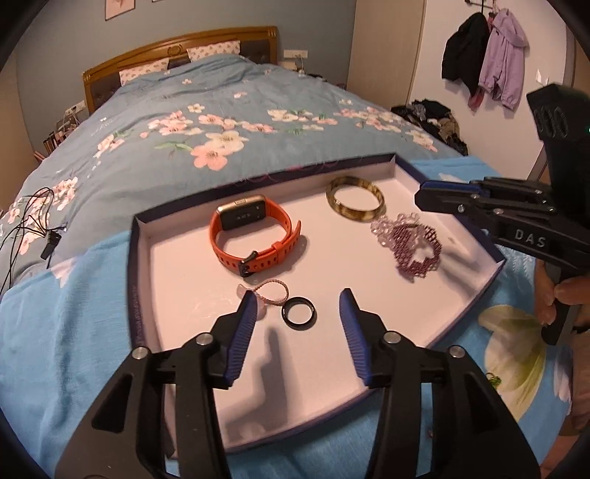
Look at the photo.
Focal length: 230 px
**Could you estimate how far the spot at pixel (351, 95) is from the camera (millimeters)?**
920 millimeters

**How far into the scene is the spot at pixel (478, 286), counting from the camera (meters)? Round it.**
0.16 meters

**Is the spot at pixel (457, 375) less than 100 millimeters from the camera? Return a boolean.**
True

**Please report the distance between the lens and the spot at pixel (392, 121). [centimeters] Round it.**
70 centimeters

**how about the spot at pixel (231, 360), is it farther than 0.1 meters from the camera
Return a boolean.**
False

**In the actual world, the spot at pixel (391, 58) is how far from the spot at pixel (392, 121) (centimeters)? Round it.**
147 centimeters

